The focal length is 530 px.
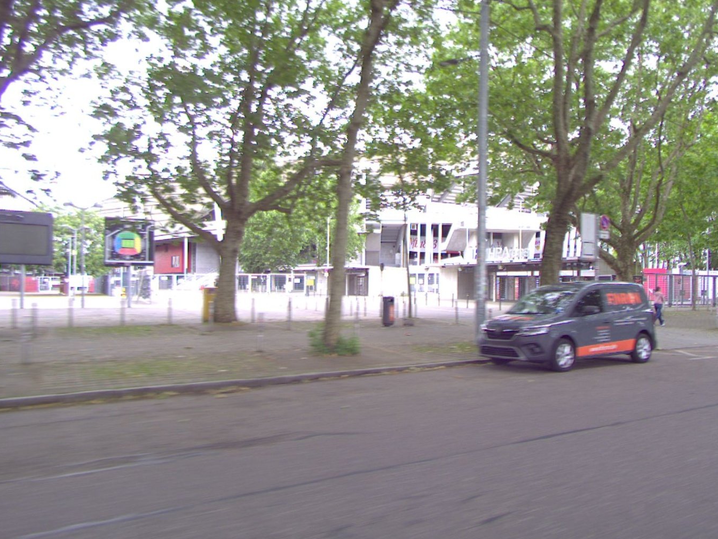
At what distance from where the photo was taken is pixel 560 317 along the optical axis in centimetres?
1046

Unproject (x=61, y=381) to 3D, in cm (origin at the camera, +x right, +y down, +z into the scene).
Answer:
(-478, 174, 841)

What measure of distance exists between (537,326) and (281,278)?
5472 cm

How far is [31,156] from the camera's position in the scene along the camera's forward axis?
16.1 metres

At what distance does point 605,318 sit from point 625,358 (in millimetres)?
1363

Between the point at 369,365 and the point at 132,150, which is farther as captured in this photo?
the point at 132,150

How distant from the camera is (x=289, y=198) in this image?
21.8 meters

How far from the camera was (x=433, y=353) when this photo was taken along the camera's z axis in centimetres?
1206

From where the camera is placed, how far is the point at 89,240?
217ft

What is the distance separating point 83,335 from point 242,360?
20.3 feet

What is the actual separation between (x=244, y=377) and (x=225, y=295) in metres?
8.95

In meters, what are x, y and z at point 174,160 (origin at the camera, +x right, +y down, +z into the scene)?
(-7.37, -4.18, 21.15)

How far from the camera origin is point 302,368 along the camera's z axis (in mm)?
9954

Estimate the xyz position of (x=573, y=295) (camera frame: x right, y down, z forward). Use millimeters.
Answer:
(4395, 513, 10729)

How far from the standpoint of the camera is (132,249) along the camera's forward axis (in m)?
32.0

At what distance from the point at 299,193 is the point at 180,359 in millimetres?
10994

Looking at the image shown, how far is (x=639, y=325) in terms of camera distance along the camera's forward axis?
11.8m

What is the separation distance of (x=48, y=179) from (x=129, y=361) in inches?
359

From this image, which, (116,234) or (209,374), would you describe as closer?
(209,374)

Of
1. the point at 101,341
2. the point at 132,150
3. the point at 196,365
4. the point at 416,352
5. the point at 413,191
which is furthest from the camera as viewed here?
the point at 413,191

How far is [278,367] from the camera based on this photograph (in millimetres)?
9937

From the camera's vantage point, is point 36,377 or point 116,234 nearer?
point 36,377

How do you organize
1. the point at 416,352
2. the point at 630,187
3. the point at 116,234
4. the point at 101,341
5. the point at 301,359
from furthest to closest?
the point at 630,187
the point at 116,234
the point at 101,341
the point at 416,352
the point at 301,359
